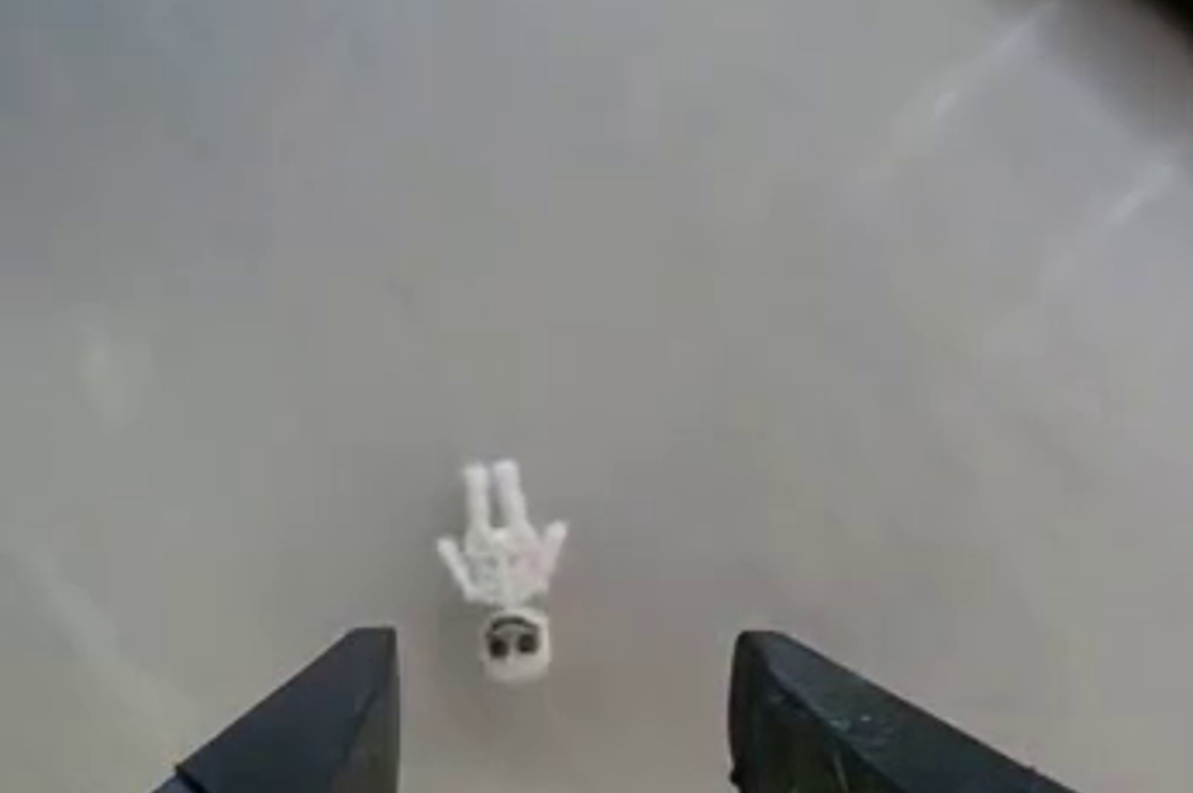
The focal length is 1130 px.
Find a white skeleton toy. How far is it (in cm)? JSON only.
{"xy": [505, 560], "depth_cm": 18.6}
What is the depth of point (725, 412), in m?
0.19
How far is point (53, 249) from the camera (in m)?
0.20
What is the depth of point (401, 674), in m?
0.19
